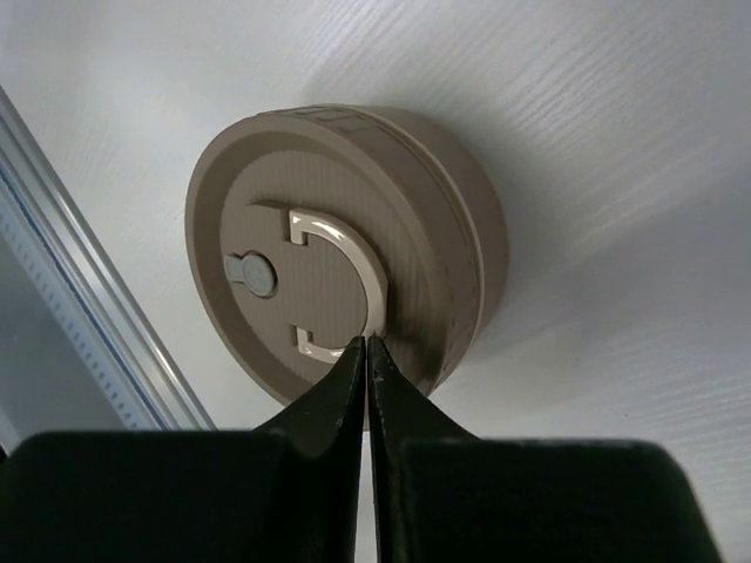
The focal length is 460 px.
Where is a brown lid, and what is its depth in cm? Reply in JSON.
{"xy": [343, 222], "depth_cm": 14.4}
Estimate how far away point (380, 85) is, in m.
0.185
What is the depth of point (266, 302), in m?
0.172
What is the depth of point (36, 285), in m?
0.436
